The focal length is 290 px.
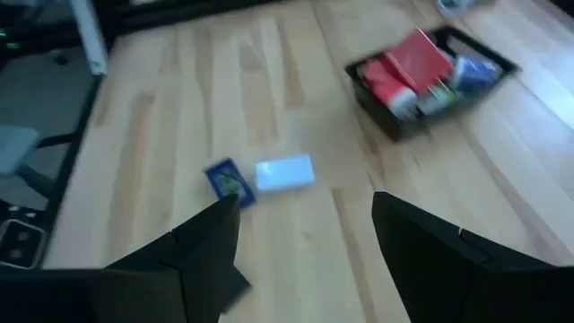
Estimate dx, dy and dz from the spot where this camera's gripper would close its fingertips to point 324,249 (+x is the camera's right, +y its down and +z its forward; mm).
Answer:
(26, 67, 173)

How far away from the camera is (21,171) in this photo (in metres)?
0.386

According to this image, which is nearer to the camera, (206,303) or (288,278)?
(206,303)

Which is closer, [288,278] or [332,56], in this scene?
[288,278]

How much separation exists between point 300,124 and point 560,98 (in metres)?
0.312

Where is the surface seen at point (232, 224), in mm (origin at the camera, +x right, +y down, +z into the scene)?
(-17, 20, 93)

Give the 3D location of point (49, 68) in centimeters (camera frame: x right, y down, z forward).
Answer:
(-43.7, -17.2, 53.5)

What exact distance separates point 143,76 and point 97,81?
8.7 cm

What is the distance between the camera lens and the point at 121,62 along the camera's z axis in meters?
0.515

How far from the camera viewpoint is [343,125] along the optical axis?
0.366 m

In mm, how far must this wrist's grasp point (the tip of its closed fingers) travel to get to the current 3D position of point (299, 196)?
210

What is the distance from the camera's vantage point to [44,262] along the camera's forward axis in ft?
1.020

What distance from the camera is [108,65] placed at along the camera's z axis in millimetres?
513

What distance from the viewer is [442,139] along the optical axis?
13.21 inches

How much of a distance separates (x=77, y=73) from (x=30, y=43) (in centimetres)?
16.6

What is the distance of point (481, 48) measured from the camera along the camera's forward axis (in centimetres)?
34.1

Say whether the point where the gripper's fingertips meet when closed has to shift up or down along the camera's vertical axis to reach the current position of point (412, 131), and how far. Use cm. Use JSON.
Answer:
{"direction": "up", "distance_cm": 5.2}

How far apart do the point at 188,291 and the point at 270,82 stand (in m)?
0.393

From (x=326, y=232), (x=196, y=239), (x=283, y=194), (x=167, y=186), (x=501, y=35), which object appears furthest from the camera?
(x=501, y=35)

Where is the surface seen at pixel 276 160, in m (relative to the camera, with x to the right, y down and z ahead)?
(-0.011, -0.001, 0.349)

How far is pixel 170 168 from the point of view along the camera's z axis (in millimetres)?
363

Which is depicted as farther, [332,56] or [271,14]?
[271,14]

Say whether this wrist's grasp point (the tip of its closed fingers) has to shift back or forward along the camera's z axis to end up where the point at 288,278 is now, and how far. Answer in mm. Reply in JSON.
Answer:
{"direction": "forward", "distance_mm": 162}

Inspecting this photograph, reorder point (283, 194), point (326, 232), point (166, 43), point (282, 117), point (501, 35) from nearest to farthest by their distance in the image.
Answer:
point (326, 232), point (283, 194), point (282, 117), point (501, 35), point (166, 43)

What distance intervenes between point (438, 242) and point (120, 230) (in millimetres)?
341

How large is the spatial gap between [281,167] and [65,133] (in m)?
0.344

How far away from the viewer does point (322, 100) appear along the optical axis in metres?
0.395
